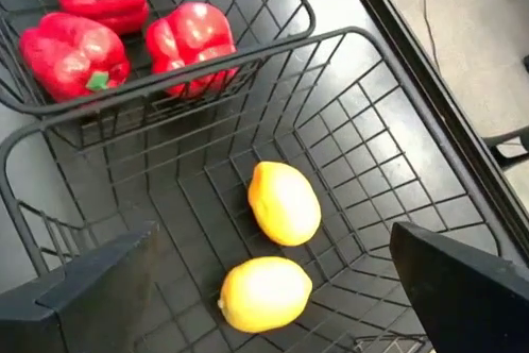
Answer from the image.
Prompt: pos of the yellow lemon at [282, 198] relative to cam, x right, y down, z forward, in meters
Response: [0.026, 0.012, 0.302]

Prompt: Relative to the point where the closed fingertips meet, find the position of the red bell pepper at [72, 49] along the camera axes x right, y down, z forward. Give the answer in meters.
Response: [-0.147, -0.121, 0.150]

